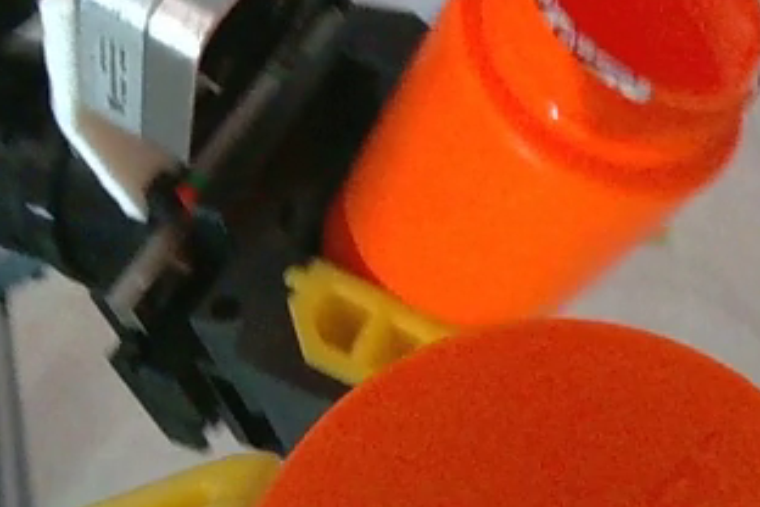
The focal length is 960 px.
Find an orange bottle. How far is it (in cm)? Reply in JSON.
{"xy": [573, 93], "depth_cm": 13.2}
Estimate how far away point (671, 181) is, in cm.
14.3
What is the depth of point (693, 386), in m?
0.07
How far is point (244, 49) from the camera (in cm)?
17.0
